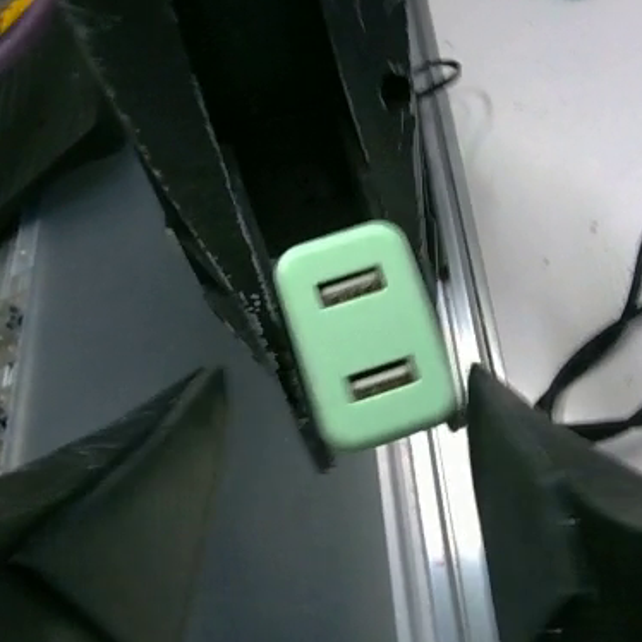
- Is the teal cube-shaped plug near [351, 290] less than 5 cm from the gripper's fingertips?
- yes
